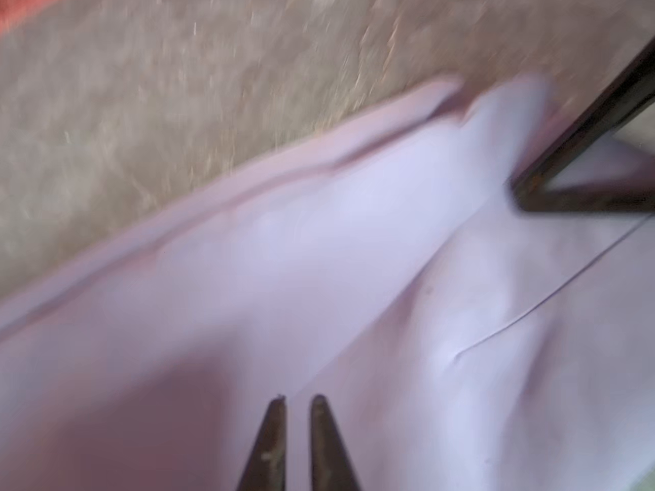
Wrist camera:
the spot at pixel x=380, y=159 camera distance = 18.2 cm
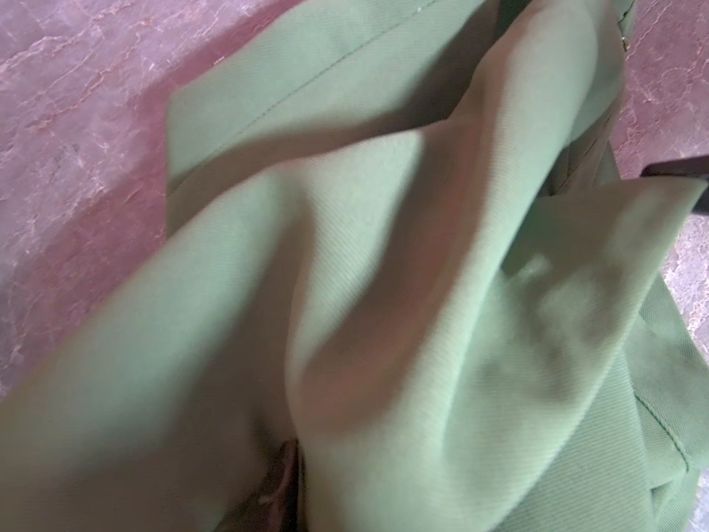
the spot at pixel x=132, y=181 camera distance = 15.3 cm
